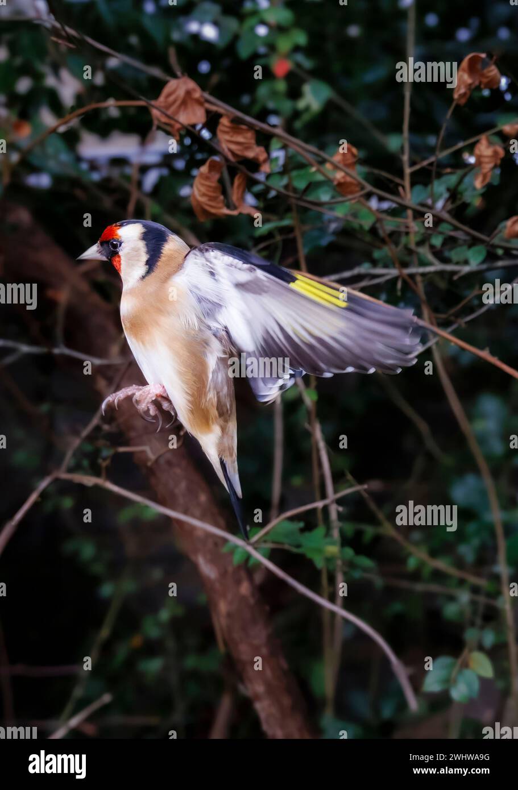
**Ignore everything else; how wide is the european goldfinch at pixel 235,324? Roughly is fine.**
~5 inches.

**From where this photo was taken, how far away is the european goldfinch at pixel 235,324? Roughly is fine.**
~16 inches.

